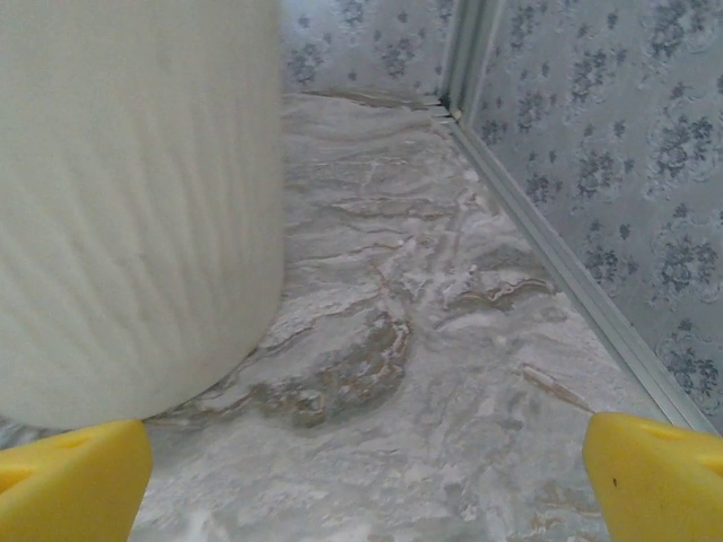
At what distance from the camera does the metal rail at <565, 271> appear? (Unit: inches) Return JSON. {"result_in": 15.5}
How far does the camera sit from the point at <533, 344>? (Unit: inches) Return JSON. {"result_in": 12.2}
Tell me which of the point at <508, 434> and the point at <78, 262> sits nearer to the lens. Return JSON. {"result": "point at <78, 262>"}
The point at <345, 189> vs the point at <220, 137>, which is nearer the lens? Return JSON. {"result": "point at <220, 137>"}
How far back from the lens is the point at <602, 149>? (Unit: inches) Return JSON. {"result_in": 15.3}
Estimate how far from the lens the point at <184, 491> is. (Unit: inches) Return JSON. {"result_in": 9.2}
